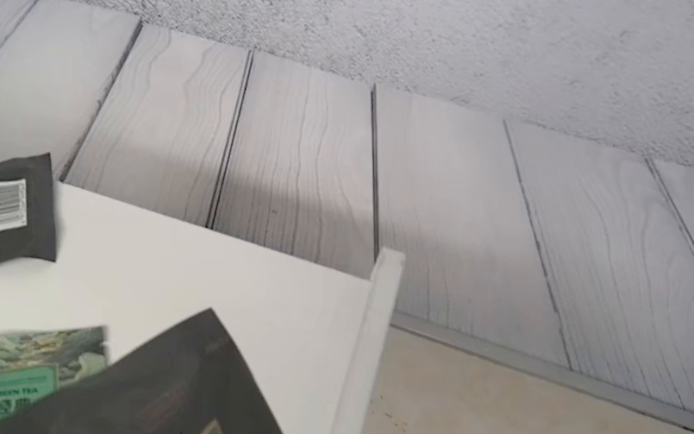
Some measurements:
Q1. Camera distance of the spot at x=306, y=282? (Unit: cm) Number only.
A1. 29.6

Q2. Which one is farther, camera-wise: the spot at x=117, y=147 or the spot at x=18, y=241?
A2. spot at x=117, y=147

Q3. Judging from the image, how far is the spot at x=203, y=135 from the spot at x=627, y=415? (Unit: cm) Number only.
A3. 54.7

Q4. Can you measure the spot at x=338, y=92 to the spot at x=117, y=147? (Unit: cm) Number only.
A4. 27.5

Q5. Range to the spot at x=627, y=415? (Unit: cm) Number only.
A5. 69.6

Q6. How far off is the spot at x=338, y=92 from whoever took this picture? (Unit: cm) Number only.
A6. 59.9

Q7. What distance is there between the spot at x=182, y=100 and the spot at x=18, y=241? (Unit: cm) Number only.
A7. 38.3

